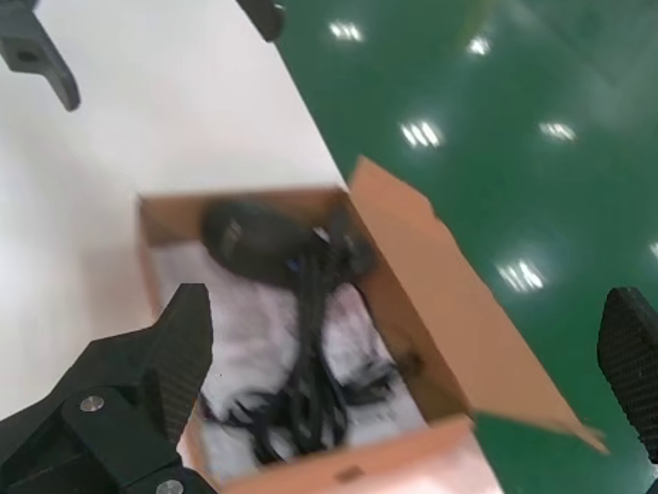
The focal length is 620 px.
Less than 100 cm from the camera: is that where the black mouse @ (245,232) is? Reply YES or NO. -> YES
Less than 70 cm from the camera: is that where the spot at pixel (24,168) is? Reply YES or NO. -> YES
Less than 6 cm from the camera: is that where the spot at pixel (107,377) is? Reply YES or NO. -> NO
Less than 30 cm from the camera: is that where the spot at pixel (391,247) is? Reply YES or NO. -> NO
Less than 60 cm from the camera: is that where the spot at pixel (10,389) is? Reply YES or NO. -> YES
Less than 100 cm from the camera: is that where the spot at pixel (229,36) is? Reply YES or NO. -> YES
